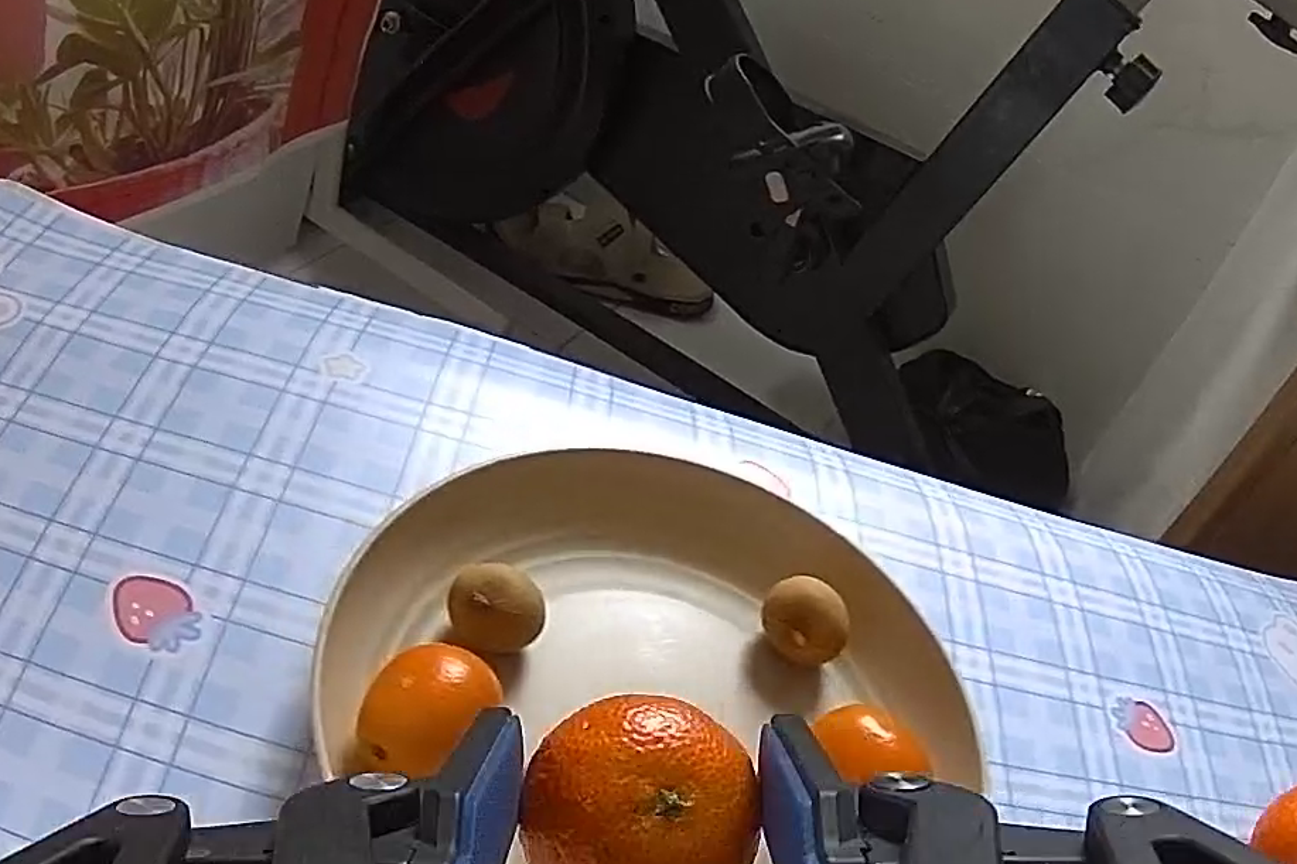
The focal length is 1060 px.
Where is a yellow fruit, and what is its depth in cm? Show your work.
Location: (801, 614)
Edges: (775, 586), (835, 656)
Size in the image = √((835 − 775)² + (656 − 586)²) = 92 px
True size ≈ 2.9 cm
Distance = focal length × true size ÷ size in the image = 1060 × 2.9 ÷ 92 = 33.4 cm
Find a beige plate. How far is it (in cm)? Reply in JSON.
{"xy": [652, 556], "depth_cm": 34.4}
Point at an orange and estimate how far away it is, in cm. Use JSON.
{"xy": [637, 794], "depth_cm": 13.6}
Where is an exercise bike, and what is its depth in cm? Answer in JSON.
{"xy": [511, 58], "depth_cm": 104.1}
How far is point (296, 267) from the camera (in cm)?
114.7
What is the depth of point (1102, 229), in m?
1.123
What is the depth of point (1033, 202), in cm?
115.1
